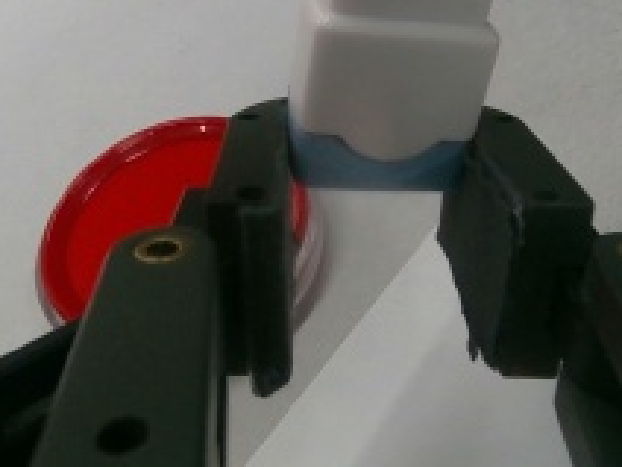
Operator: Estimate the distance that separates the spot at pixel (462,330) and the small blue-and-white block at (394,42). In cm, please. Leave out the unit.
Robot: 8.5
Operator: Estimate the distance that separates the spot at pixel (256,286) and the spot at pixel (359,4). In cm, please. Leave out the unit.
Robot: 4.2
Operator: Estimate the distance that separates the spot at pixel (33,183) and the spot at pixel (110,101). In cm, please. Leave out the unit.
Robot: 4.1
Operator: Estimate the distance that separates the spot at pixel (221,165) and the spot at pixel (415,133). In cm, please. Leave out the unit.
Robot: 3.1
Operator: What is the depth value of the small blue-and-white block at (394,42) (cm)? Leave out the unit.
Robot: 9.2
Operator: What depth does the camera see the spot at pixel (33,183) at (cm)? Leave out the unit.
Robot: 21.6
